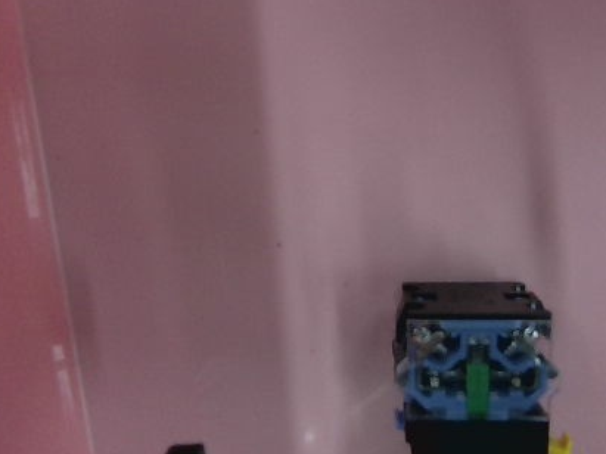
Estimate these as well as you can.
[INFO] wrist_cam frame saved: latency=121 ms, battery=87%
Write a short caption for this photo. Small electrical-looking part on a pinkish surface
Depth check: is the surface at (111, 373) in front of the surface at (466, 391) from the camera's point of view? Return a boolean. false
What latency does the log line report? 121 ms
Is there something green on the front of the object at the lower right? Yes, there is a green piece in the middle of it.
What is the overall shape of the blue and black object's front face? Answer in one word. Square
